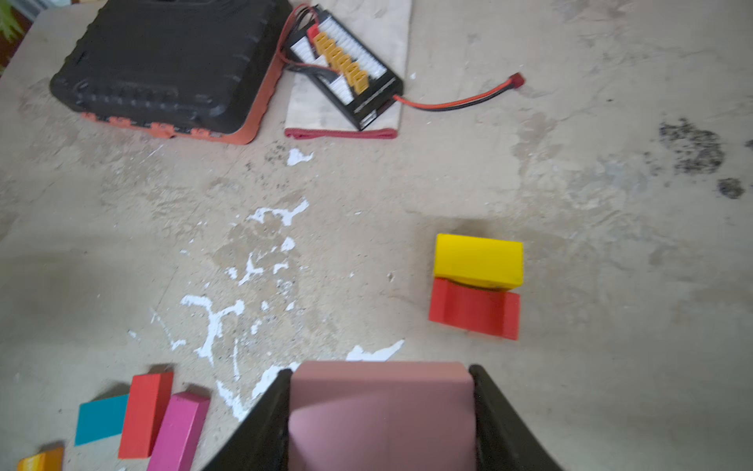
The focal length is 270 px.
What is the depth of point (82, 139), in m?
0.370
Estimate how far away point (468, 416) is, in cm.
8.0
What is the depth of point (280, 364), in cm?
24.0
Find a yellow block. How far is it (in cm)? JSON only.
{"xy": [479, 262], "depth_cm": 18.3}
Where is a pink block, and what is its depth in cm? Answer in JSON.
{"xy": [179, 435], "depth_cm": 22.2}
